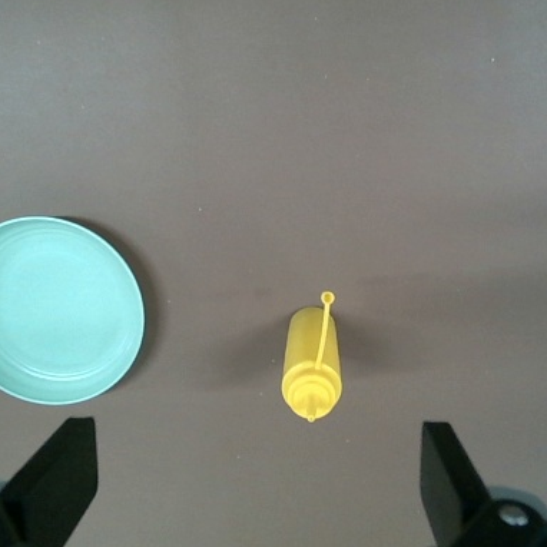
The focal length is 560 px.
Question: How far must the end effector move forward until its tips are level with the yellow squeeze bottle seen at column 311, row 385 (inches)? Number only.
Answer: 10.1

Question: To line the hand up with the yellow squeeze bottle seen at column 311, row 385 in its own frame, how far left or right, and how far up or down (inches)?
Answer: 0.9 to the right / 3.6 down

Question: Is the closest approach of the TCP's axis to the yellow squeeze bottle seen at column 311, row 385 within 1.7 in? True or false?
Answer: false

